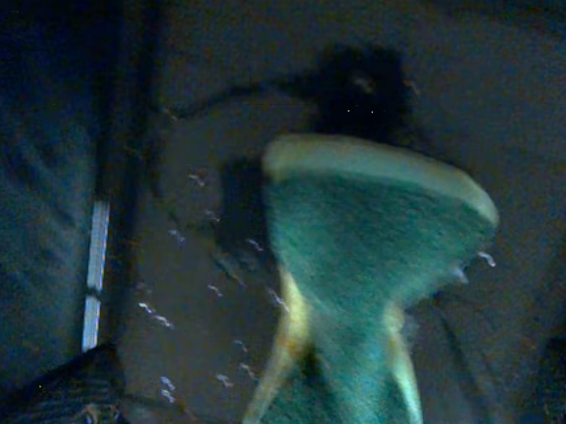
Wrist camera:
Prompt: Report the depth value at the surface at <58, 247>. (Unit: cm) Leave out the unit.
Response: 13.0

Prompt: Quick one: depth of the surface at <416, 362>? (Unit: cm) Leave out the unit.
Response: 14.0

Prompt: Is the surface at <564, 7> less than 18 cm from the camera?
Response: Yes

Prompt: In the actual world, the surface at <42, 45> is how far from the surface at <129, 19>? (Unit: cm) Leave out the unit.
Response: 2.5

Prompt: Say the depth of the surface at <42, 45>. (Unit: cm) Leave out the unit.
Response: 10.8

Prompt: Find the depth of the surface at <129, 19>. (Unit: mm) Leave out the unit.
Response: 123

